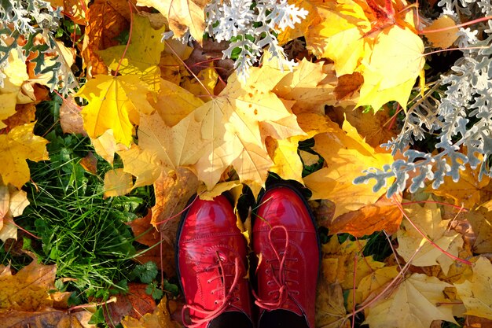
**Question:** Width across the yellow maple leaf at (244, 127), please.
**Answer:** 19.2 cm

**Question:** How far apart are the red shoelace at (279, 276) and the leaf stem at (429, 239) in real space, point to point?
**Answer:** 23.8 cm

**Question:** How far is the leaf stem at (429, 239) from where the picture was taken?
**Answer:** 108.9 cm

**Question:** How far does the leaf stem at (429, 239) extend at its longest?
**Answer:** 15.5 cm

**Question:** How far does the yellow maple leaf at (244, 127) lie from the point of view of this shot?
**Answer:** 101.4 cm

